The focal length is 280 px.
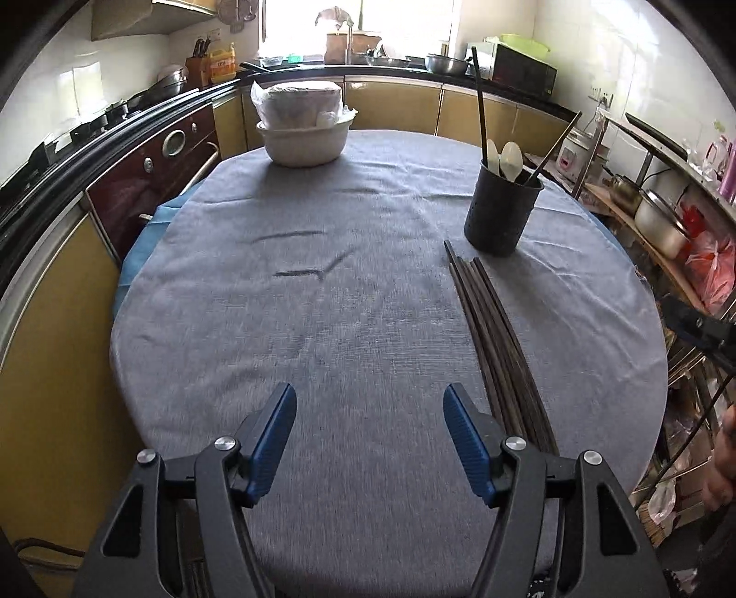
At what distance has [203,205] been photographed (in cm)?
37.2

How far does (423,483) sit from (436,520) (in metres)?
0.03

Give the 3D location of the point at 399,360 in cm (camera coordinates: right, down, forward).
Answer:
(2.7, 3.7, 22.9)

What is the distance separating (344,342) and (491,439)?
17.0 centimetres

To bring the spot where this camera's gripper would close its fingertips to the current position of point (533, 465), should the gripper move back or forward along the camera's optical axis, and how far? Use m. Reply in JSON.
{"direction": "back", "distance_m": 0.068}

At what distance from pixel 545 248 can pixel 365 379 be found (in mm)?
331

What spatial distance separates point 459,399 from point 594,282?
371mm

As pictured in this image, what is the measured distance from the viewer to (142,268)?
0.28m

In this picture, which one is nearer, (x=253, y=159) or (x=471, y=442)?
(x=471, y=442)

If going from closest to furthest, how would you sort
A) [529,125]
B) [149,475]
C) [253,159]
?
[149,475], [253,159], [529,125]

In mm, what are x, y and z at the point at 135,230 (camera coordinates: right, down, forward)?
(-381, -140, 330)

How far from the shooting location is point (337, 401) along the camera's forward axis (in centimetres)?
20.5

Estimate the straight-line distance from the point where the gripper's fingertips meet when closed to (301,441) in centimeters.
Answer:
8.9

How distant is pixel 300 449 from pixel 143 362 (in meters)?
0.18

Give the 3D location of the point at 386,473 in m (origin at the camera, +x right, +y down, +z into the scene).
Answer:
(0.013, 0.108, 0.173)

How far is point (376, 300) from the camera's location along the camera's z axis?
267mm

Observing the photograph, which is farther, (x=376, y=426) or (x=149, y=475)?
(x=376, y=426)

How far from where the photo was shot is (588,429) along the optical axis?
18.7 centimetres

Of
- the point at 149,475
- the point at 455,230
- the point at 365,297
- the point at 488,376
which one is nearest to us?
the point at 149,475

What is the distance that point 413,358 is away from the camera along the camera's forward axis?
231 mm

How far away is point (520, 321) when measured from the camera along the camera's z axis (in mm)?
261

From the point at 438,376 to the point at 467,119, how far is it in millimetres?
1330

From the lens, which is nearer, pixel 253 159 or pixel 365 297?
pixel 365 297

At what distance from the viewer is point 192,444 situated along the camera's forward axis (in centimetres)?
17.0

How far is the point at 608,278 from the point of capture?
0.33 meters

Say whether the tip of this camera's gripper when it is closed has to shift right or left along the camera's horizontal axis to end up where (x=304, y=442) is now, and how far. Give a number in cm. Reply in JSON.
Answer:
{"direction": "left", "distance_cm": 4.5}

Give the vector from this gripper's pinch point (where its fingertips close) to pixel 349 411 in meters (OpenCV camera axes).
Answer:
(-0.013, 0.036, 0.070)
